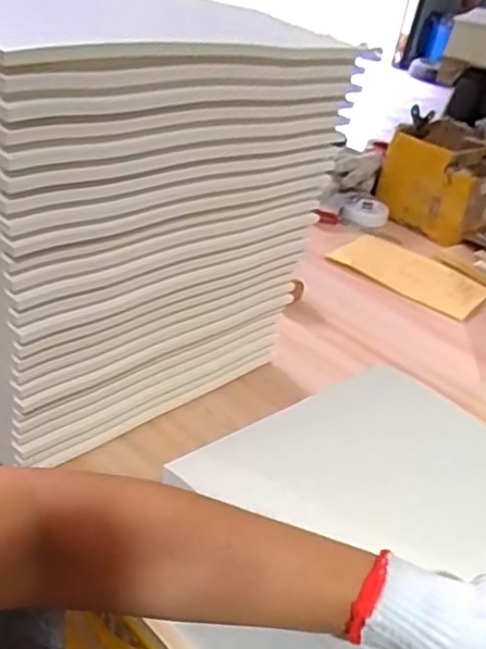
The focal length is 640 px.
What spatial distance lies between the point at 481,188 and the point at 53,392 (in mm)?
960

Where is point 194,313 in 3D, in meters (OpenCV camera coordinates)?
(-0.050, -0.007, 0.652)

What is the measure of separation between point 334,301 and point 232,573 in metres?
0.742

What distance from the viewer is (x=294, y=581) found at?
0.310 m

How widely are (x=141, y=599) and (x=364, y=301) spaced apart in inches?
30.84

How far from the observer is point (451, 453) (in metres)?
0.480

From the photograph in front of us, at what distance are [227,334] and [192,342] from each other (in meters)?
0.057

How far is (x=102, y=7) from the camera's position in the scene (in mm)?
723

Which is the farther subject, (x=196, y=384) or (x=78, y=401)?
(x=196, y=384)

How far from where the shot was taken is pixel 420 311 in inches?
41.20

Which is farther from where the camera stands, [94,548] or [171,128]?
[171,128]

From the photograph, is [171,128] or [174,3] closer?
[171,128]

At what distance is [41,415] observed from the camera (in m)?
0.550

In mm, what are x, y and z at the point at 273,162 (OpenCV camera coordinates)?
(27, -143, 628)

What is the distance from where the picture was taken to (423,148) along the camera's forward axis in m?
1.276

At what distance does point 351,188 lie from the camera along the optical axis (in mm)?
1312

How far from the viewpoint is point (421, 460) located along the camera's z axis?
47.6 centimetres

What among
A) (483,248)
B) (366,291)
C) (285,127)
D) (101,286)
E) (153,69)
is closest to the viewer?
(153,69)

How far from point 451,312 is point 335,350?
247 mm

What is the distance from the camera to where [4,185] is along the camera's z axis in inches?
17.06

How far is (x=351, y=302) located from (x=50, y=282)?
63.0 centimetres

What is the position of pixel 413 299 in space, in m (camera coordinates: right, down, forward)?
(0.277, -0.032, 1.079)

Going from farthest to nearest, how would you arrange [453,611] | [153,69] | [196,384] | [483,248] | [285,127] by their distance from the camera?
[483,248] > [196,384] > [285,127] > [153,69] > [453,611]
